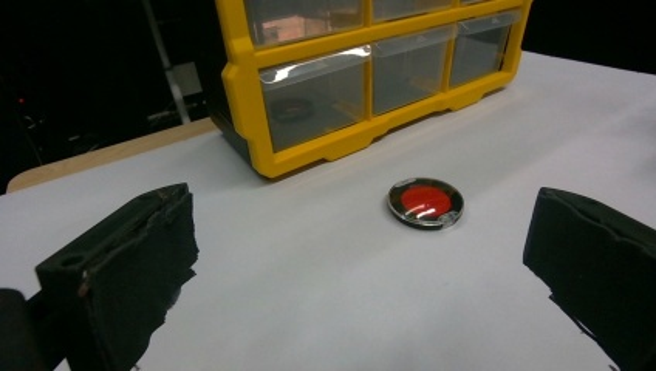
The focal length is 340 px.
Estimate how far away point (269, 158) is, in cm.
30.8
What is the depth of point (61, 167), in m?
0.401
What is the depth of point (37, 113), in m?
1.418
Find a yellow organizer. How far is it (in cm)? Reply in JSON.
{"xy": [345, 67], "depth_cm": 30.5}
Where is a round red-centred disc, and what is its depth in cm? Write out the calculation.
Pixel: (424, 200)
Edges: (388, 199), (462, 207)
Span in the image = sqrt((462 - 388)^2 + (207 - 199)^2) = 74 px
Actual span ≈ 6.0 cm
Depth = focal length * actual span / span in the image = 340 * 6.0 / 74 = 27.6 cm
